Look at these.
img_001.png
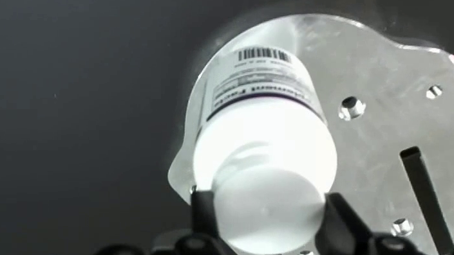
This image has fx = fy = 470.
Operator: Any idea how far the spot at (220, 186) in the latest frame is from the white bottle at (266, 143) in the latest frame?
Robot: ~22 mm
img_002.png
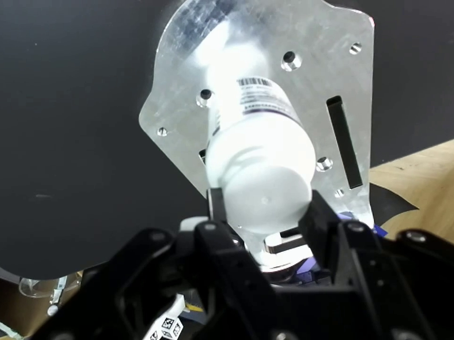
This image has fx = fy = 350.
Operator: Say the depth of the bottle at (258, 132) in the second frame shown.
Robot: ~162 mm
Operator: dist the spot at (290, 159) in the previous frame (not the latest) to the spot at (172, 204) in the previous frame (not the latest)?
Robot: ~213 mm
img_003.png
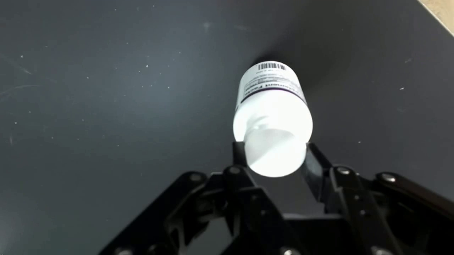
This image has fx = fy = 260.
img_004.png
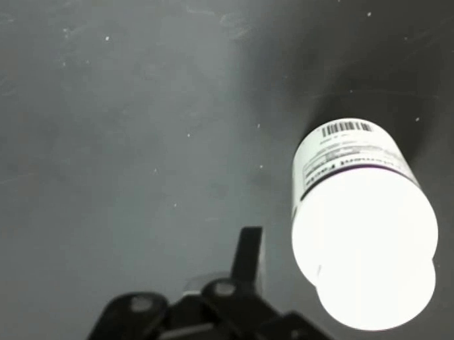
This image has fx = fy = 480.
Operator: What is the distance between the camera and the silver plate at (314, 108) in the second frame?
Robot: ~287 mm
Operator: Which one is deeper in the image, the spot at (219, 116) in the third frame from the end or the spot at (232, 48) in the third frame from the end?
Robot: The spot at (232, 48) in the third frame from the end
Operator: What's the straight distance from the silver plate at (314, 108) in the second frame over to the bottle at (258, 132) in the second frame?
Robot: ~141 mm
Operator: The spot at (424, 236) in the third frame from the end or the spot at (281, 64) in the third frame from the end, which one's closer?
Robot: The spot at (424, 236) in the third frame from the end
